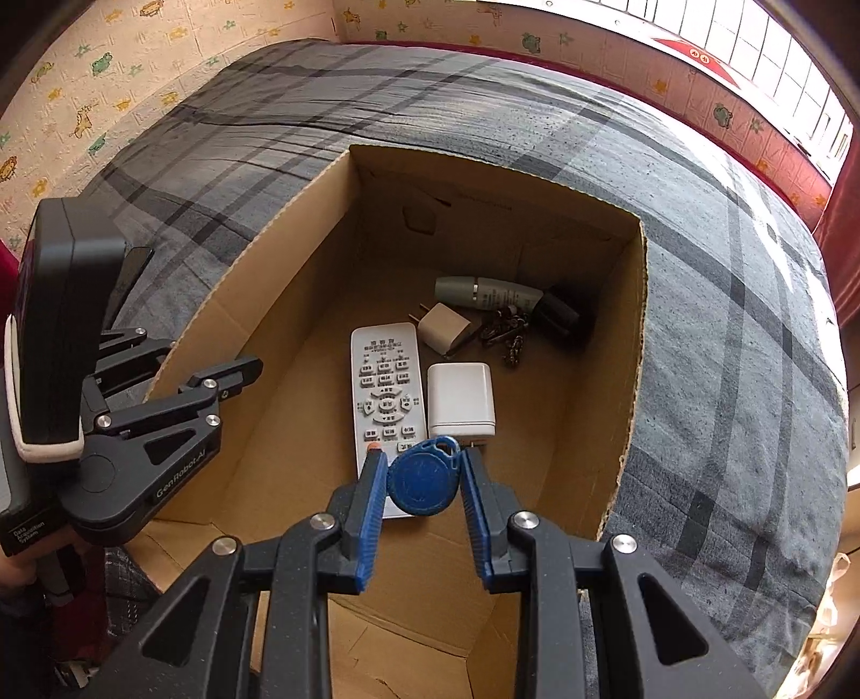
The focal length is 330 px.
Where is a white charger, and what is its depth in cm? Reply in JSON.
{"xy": [461, 400], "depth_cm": 20.5}
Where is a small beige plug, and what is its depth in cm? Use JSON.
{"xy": [445, 327], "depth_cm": 23.0}
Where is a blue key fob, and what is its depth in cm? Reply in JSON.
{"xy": [424, 476], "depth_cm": 11.7}
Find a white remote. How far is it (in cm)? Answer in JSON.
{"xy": [385, 387], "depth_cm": 21.5}
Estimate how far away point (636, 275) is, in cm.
15.1
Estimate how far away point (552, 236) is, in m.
0.206
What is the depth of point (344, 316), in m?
0.266
